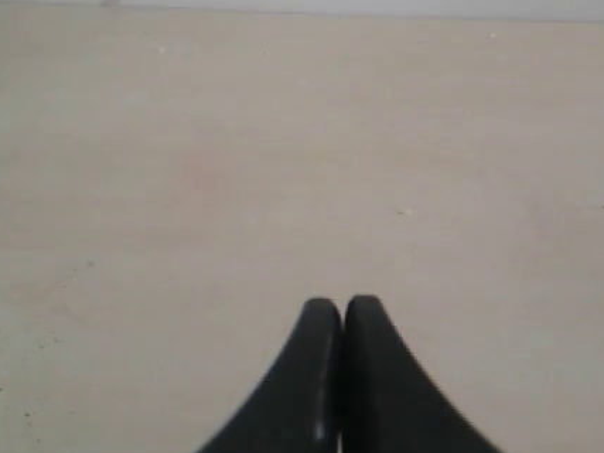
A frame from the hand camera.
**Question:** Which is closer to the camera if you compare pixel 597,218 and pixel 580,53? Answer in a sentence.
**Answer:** Pixel 597,218 is nearer.

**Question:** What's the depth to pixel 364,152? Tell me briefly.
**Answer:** Depth: 485 mm.

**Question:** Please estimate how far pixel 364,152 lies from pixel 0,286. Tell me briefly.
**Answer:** Looks like 239 mm.

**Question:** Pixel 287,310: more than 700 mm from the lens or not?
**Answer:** Nope

